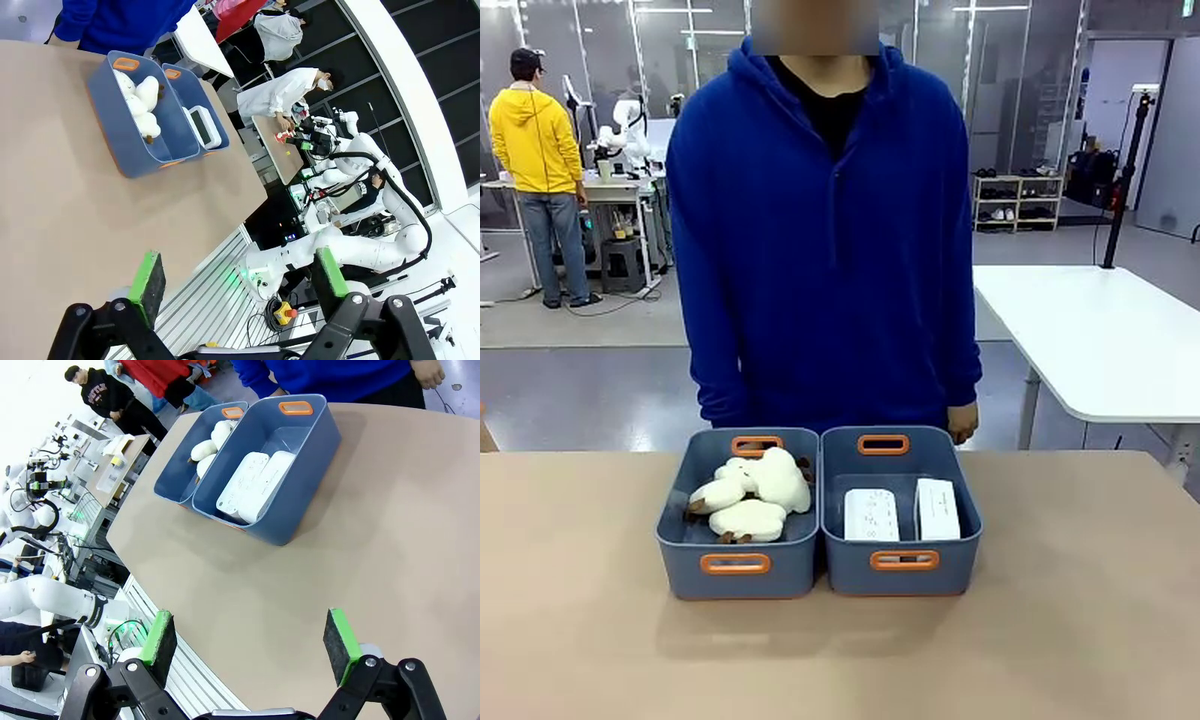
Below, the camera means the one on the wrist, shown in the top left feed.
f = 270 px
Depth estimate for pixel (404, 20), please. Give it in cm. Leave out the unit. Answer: 291.8
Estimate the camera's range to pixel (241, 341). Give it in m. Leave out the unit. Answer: 0.854
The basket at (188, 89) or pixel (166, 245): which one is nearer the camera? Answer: pixel (166, 245)
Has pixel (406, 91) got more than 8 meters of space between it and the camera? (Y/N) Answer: N.
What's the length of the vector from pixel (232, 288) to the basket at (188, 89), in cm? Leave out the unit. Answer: 71.6
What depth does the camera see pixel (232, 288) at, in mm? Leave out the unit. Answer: 956
